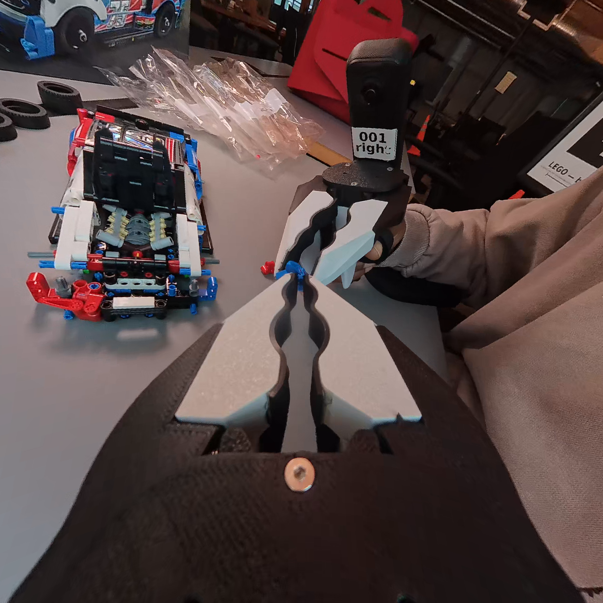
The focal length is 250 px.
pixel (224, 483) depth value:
5 cm
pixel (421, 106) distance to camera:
444 cm
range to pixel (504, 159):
106 cm
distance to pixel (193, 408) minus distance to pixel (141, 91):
-37 cm
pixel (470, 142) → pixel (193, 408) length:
499 cm
